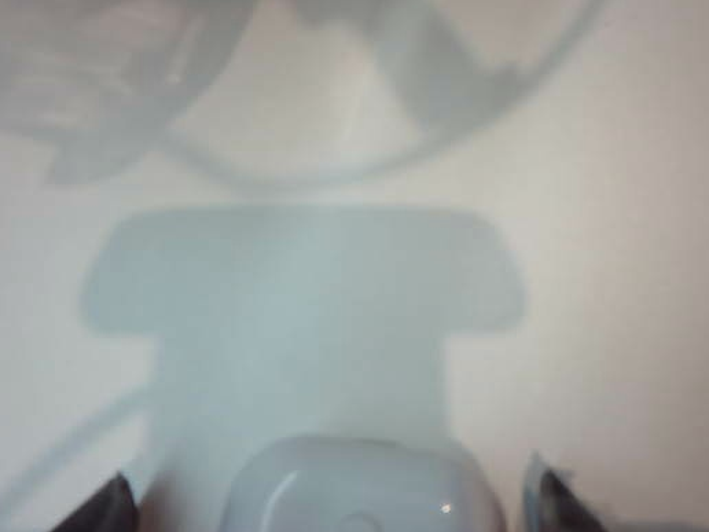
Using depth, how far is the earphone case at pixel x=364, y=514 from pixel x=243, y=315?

45mm

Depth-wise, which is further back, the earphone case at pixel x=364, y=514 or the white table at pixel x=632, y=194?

the white table

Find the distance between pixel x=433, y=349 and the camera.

112mm

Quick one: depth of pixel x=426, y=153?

126mm

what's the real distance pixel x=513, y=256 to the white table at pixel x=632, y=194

28mm

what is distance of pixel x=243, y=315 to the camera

117mm

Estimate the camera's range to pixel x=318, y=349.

114mm

